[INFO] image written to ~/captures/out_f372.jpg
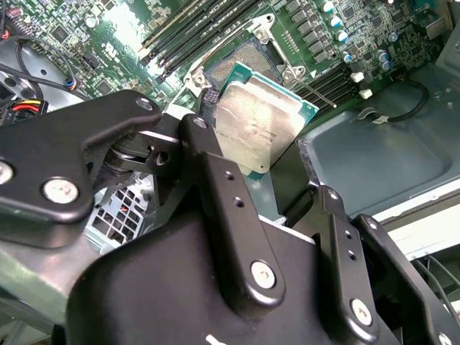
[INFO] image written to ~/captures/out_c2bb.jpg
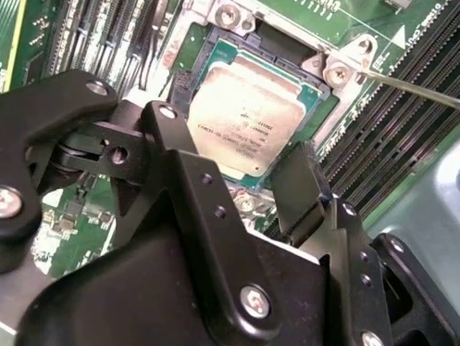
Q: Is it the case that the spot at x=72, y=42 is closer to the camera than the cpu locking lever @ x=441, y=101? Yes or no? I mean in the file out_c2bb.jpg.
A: No
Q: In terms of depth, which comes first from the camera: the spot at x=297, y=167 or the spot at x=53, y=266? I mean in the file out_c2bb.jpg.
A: The spot at x=297, y=167
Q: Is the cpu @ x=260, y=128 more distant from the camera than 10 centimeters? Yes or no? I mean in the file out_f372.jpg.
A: Yes
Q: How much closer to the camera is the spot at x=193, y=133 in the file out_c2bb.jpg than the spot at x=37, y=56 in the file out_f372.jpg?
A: 14.8 centimeters
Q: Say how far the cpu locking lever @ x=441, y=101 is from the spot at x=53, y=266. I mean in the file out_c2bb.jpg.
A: 20.2 centimeters
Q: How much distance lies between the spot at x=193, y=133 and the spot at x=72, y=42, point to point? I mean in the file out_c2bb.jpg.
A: 5.5 centimeters
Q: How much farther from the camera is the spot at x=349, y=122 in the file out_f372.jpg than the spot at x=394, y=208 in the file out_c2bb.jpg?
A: 12.0 centimeters
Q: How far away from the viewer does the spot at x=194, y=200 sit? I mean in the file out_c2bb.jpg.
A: 8.0 centimeters
